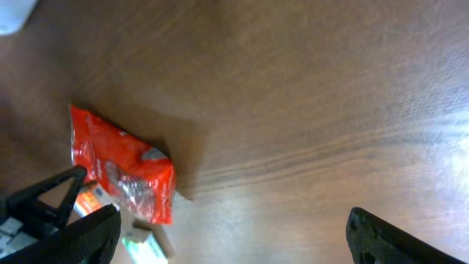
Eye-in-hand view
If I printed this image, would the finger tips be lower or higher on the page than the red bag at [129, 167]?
lower
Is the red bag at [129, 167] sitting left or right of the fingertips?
left
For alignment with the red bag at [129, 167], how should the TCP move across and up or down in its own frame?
12.1 cm left and 8.2 cm down
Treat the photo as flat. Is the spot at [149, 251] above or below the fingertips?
below
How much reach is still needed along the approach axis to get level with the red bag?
16.1 cm
